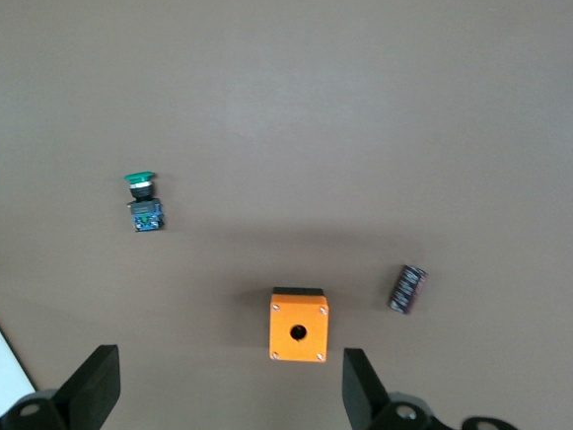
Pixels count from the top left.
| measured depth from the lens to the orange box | 487 millimeters |
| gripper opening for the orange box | 73 millimeters |
